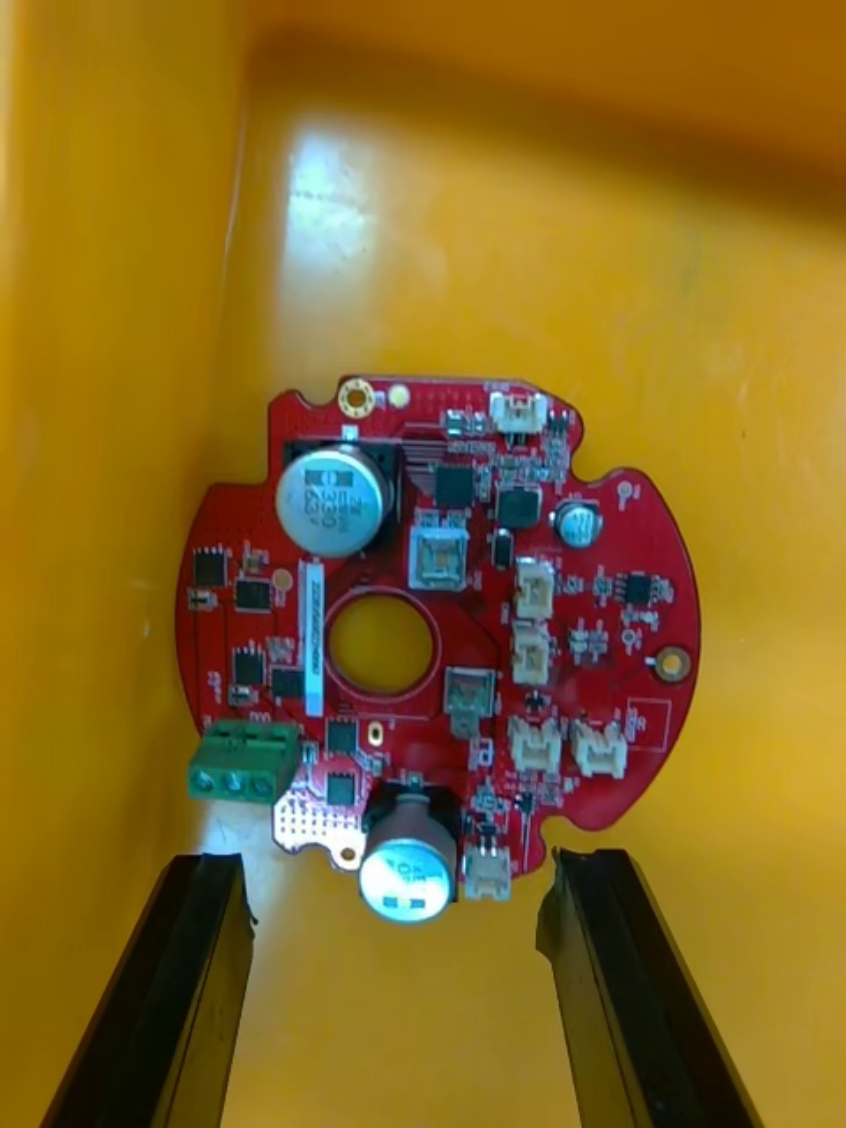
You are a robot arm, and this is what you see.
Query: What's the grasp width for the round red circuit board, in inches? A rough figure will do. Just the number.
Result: 4
